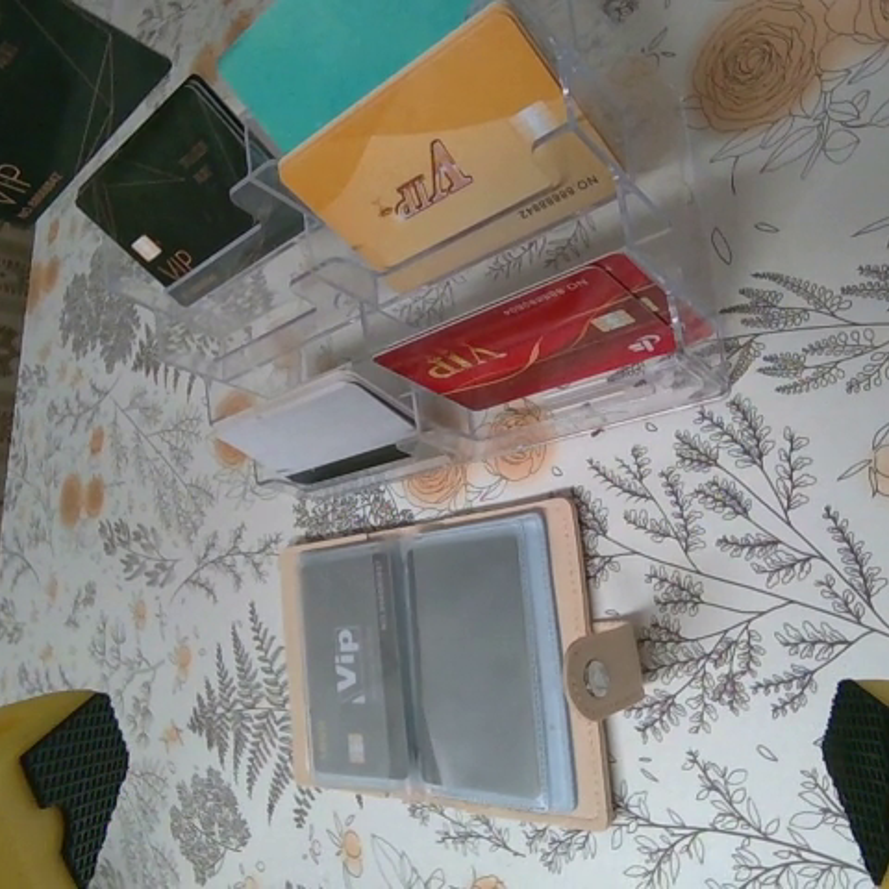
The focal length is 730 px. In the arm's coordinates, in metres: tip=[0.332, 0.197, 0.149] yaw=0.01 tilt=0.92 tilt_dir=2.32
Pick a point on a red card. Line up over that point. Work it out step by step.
Red card: pixel (534, 341)
Going straight down, the gripper lands at: (803, 644)
Error right in the picture ≈ -0.058 m
Error up in the picture ≈ 0.090 m
Picture right, in the arm's axes = (cos(yaw), sin(yaw)) = (cos(0.01), sin(0.01)) = (1.000, 0.010)
Picture up, in the arm's axes = (-sin(yaw), cos(yaw)) = (-0.010, 1.000)
Move = error right × picture right + error up × picture up = -0.058 × (1.000, 0.010) + 0.090 × (-0.010, 1.000) = (-0.059, 0.089) m
New position = tip + move = (0.332, 0.197) + (-0.059, 0.089) = (0.273, 0.286) m
Distance to move = √((-0.059)² + 0.089²) = 0.107 m
Lined up already (within 0.02 m)? 0.107 ≥ 0.02, so no
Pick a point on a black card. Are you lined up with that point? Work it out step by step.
Black card: pixel (173, 186)
Going straight down, the gripper lands at: (803, 644)
Error right in the picture ≈ -0.156 m
Error up in the picture ≈ 0.151 m
Picture right, in the arm's axes = (cos(yaw), sin(yaw)) = (cos(0.01), sin(0.01)) = (1.000, 0.010)
Picture up, in the arm's axes = (-sin(yaw), cos(yaw)) = (-0.010, 1.000)
Move = error right × picture right + error up × picture up = -0.156 × (1.000, 0.010) + 0.151 × (-0.010, 1.000) = (-0.158, 0.149) m
New position = tip + move = (0.332, 0.197) + (-0.158, 0.149) = (0.174, 0.346) m
Distance to move = √((-0.158)² + 0.149²) = 0.217 m
Lined up (within 0.02 m)? 0.217 ≥ 0.02, so no
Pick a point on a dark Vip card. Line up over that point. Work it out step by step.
Dark Vip card: pixel (349, 676)
Going straight down, the gripper lands at: (803, 644)
Error right in the picture ≈ -0.174 m
Error up in the picture ≈ -0.019 m
Picture right, in the arm's axes = (cos(yaw), sin(yaw)) = (cos(0.01), sin(0.01)) = (1.000, 0.010)
Picture up, in the arm's axes = (-sin(yaw), cos(yaw)) = (-0.010, 1.000)
Move = error right × picture right + error up × picture up = -0.174 × (1.000, 0.010) + (-0.019) × (-0.010, 1.000) = (-0.174, -0.021) m
New position = tip + move = (0.332, 0.197) + (-0.174, -0.021) = (0.158, 0.176) m
Distance to move = √((-0.174)² + (-0.021)²) = 0.175 m
Lined up already (within 0.02 m)? 0.175 ≥ 0.02, so no
